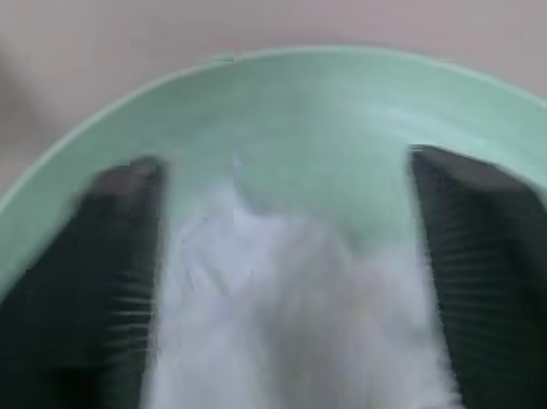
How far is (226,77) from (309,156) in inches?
1.35

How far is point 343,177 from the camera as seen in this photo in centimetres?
19.2

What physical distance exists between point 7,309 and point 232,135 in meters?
0.124

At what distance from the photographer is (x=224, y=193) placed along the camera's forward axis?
187mm

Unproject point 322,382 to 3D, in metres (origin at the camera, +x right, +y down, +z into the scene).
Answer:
(0.011, 0.041, 0.156)

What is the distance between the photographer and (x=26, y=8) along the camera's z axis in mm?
230

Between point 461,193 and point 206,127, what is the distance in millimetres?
112

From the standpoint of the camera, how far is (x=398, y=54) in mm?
195

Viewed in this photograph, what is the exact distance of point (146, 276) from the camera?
8.3 cm

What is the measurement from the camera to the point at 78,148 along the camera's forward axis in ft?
0.528

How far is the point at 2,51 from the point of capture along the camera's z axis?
21.7 centimetres

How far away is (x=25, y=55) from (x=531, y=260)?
195 mm

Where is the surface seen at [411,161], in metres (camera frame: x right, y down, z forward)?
(0.021, -0.007, 0.102)

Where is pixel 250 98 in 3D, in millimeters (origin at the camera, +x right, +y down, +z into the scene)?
(-7, -32, 188)

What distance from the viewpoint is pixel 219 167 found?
0.614ft

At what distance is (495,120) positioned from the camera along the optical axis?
19.3 cm
